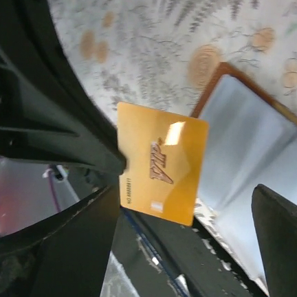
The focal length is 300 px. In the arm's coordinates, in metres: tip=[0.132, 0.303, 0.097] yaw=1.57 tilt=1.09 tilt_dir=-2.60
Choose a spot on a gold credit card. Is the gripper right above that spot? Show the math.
Gold credit card: at (163, 163)
Where the gripper would land: (274, 177)
Gap right in the image ≈ -0.033 m
Gap up in the image ≈ 0.012 m
Image right, in the arm's axes = (cos(yaw), sin(yaw)) = (cos(1.57), sin(1.57)) = (0.001, 1.000)
Image up, in the arm's axes = (-sin(yaw), cos(yaw)) = (-1.000, 0.001)
Move = gap right * image right + gap up * image up = -0.033 * (0.001, 1.000) + 0.012 * (-1.000, 0.001) = (-0.012, -0.033) m
Target = tip + move = (0.132, 0.303) + (-0.012, -0.033) = (0.120, 0.270) m
Distance to move = sqrt((-0.012)^2 + (-0.033)^2) = 0.035 m
Lined up (within 0.02 m)? 0.035 >= 0.02, so no
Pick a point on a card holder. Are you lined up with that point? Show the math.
Card holder: at (283, 150)
Where the gripper would land: (274, 177)
Gap right in the image ≈ 0.012 m
Gap up in the image ≈ 0.019 m
Image right, in the arm's axes = (cos(yaw), sin(yaw)) = (cos(1.57), sin(1.57)) = (0.001, 1.000)
Image up, in the arm's axes = (-sin(yaw), cos(yaw)) = (-1.000, 0.001)
Move = gap right * image right + gap up * image up = 0.012 * (0.001, 1.000) + 0.019 * (-1.000, 0.001) = (-0.019, 0.012) m
Target = tip + move = (0.132, 0.303) + (-0.019, 0.012) = (0.113, 0.315) m
Distance to move = sqrt((-0.019)^2 + 0.012^2) = 0.022 m
Lined up (within 0.02 m)? 0.022 >= 0.02, so no
